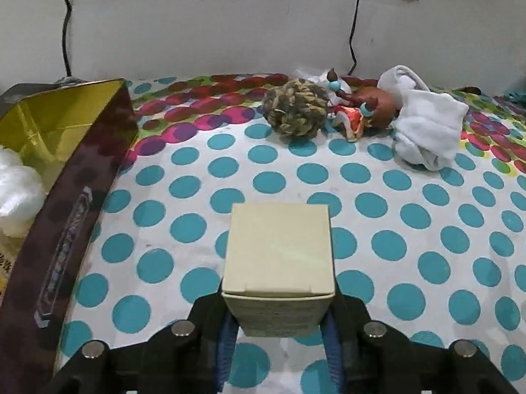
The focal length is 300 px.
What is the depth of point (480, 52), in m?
0.323
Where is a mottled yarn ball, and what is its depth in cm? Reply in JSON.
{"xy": [295, 106], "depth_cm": 22.9}
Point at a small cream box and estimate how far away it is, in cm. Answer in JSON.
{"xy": [279, 275], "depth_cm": 7.4}
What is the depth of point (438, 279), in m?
0.163
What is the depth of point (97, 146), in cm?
19.0
